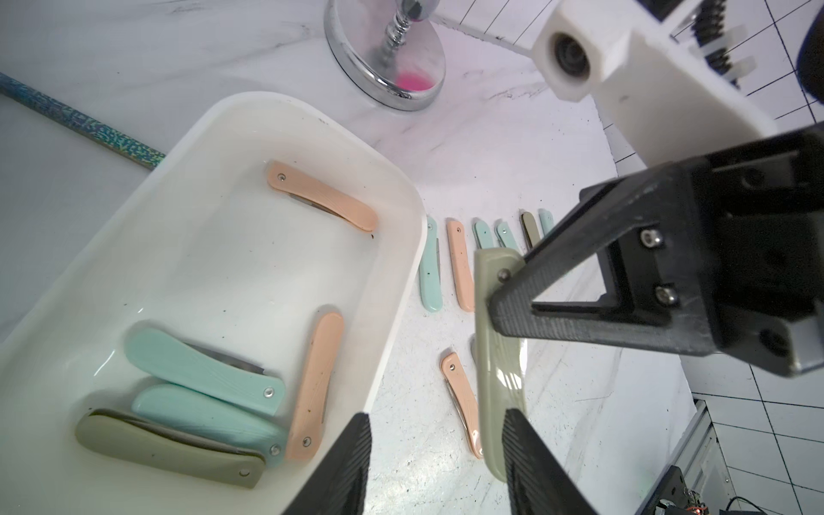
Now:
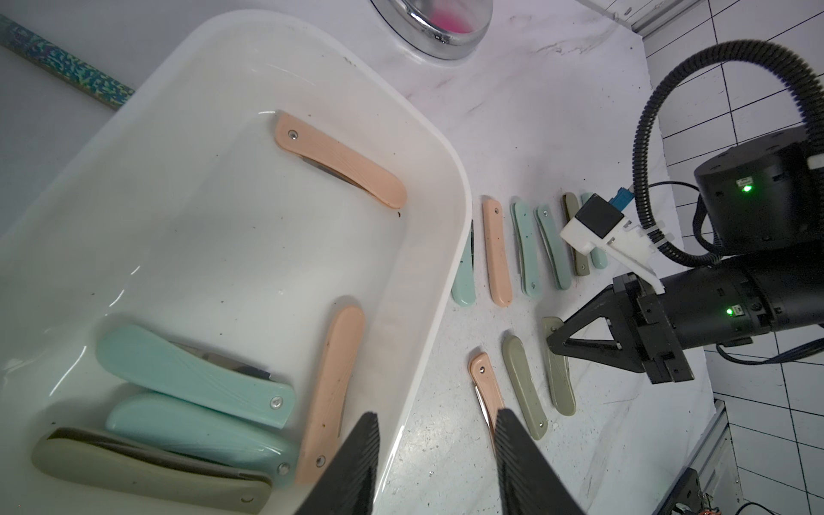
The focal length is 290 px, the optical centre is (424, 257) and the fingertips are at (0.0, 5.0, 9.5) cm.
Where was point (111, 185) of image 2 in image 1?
[145, 221]
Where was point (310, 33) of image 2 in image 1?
[293, 104]
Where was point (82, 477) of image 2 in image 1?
[114, 448]
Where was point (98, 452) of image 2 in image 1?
[127, 428]
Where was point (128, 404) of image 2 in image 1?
[149, 392]
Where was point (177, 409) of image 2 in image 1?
[188, 397]
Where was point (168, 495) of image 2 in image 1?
[180, 466]
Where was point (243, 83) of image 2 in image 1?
[243, 141]
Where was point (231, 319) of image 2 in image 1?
[231, 324]
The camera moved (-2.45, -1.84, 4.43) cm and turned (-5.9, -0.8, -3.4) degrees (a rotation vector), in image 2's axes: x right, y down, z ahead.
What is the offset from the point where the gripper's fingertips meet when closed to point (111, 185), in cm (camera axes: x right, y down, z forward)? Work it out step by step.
In image 1: (145, 221)
Lens distortion: small
Corrected for the turn = (145, 221) rotated by (5.9, 0.8, 3.4) degrees = (150, 174)
Parallax in x = 150 - 111 = 39 px
Pixels from centre = 150 - 424 = -274 px
Depth = (focal length * move right - pixels from centre * move ahead) / parallax = (290 * (-2.45) - (-274) * 4.43) / 39 = (-710.5 - (-1213.82)) / 39 = 503.32 / 39 = 12.9 cm
Right of the camera ≈ -14.0 cm
Down from the camera ≈ -3.0 cm
From the fingertips = (right, down, depth) - fingertips = (-14.0, -3.0, 12.9) - (0.0, 5.0, 9.5) = (-14.0, -8.0, 3.4) cm
Between the fingers? no
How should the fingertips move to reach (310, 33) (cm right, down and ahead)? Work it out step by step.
In image 1: (293, 104)
Lens distortion: small
Corrected for the turn = (293, 104) rotated by (5.9, 0.8, 3.4) degrees = (300, 57)
Parallax in y = 57 - 33 = 24 px
Pixels from centre = 57 - 257 = -200 px
Depth = (focal length * move down - pixels from centre * move ahead) / parallax = (290 * (-1.84) - (-200) * 4.43) / 24 = (-533.6 - (-886)) / 24 = 352.4 / 24 = 14.7 cm
Right of the camera ≈ -5.8 cm
Down from the camera ≈ -10.7 cm
From the fingertips = (right, down, depth) - fingertips = (-5.8, -10.7, 14.7) - (0.0, 5.0, 9.5) = (-5.8, -15.7, 5.2) cm
Between the fingers? no
